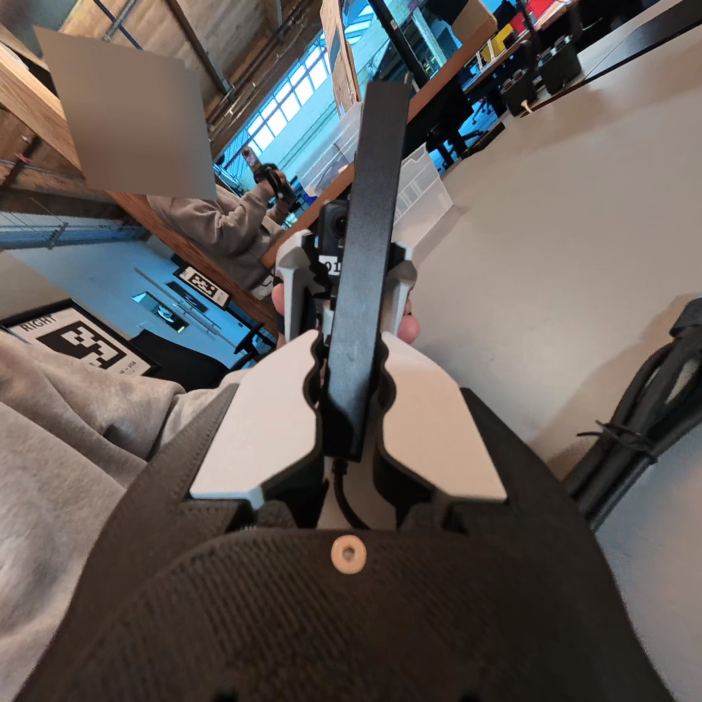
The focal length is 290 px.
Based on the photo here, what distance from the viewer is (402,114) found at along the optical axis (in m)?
0.121

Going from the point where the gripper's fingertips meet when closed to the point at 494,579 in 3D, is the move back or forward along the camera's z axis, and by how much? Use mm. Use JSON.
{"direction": "back", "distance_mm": 98}

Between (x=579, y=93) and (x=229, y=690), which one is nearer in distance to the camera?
(x=229, y=690)

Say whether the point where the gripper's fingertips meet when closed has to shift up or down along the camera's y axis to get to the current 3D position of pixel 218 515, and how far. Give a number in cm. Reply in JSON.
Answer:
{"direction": "down", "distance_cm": 4.0}

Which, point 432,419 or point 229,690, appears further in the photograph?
point 432,419

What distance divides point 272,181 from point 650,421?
120.0 cm

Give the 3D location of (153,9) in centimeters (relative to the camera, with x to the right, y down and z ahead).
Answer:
(-209.3, -360.9, 311.4)

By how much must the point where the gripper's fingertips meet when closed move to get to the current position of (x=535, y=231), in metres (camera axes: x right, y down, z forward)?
(0.166, -0.100, 0.118)

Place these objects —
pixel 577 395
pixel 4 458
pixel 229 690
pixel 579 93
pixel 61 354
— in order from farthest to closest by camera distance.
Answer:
pixel 579 93, pixel 61 354, pixel 4 458, pixel 577 395, pixel 229 690

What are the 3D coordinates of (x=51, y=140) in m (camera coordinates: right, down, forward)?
(-1.524, -1.071, 1.496)

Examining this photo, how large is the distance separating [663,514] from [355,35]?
718.3 cm

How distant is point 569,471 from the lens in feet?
0.410

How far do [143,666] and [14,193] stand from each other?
511.8 cm

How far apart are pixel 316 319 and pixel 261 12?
6770mm

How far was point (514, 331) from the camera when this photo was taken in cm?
20.2

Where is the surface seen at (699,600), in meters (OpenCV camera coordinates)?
(0.097, 0.070, 0.082)

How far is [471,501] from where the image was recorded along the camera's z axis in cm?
6.3

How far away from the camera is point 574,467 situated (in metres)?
0.115

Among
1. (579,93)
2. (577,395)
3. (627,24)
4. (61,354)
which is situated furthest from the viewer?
(627,24)

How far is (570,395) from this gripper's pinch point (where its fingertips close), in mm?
113

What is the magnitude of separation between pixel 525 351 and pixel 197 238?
1234 millimetres

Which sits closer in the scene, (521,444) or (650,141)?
(521,444)

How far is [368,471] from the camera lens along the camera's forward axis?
211 millimetres

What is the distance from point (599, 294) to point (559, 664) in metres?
0.194

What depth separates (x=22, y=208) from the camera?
132.43 inches

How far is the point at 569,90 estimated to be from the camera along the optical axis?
0.470m

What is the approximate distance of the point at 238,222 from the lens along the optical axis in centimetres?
109.2
